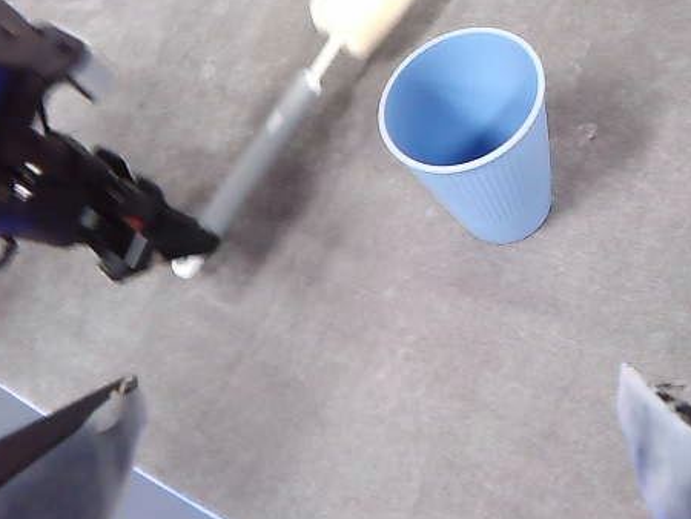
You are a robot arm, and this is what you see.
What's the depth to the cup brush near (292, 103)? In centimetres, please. 49.8 centimetres
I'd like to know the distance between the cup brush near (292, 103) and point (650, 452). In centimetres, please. 41.9 centimetres
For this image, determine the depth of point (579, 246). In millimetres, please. 386 millimetres
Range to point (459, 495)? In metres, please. 0.358 metres
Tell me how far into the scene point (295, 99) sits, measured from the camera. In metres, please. 0.500 metres
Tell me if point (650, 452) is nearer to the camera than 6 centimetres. nope
